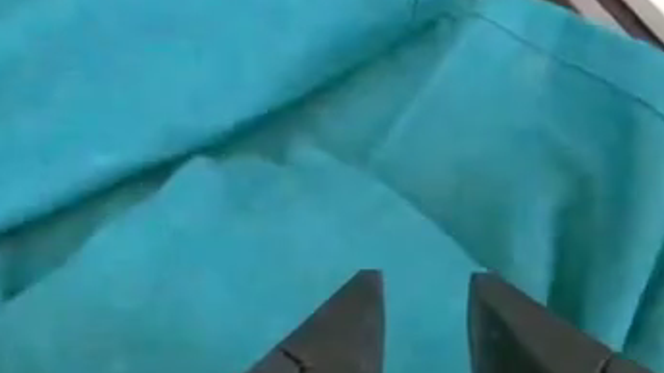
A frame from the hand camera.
Operator: How far left or right, up or down, and forward or back must the fingertips move to reach the cloth at (143, 114)? Tell me briefly.
Robot: 6.8 cm to the left, 1.8 cm up and 6.3 cm forward.
